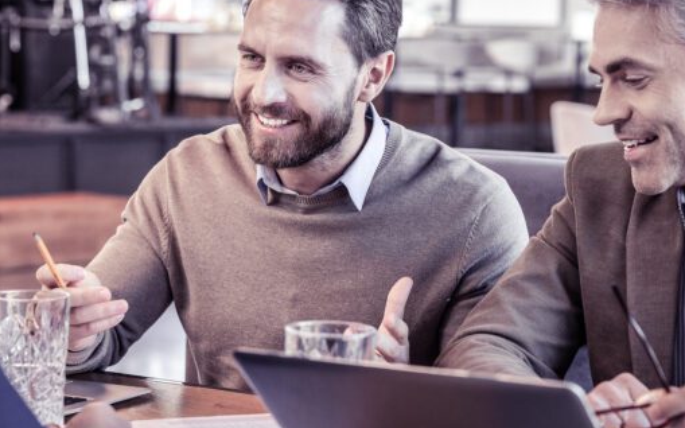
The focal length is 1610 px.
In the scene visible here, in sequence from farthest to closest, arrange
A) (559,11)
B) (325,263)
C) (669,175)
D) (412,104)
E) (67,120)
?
(559,11) → (412,104) → (67,120) → (325,263) → (669,175)

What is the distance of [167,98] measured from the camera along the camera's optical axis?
12.4 metres

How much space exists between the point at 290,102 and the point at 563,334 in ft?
1.81

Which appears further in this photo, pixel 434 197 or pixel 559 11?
pixel 559 11

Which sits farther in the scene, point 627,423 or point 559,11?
point 559,11

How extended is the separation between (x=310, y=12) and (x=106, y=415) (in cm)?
107

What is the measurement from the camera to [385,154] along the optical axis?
2.49m

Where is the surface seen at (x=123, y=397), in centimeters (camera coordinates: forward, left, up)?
(202, 28, -23)

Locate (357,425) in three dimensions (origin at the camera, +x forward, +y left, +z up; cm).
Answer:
(141, -1, -19)

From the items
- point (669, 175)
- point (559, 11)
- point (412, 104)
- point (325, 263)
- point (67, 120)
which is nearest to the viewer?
point (669, 175)

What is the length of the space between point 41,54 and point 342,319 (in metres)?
9.62

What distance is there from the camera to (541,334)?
2.15 m

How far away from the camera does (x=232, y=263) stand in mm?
2470

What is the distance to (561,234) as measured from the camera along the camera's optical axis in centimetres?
221

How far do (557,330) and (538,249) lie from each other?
0.38ft

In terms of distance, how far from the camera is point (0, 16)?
11027 millimetres

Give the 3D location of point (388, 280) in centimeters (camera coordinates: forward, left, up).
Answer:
(239, -7, -10)

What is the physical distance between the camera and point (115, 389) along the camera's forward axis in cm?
210

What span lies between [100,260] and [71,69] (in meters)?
9.49

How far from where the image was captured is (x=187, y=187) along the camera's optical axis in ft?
8.37

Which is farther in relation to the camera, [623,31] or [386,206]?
[386,206]

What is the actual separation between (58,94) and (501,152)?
9.15 meters

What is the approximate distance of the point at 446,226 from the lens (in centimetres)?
243
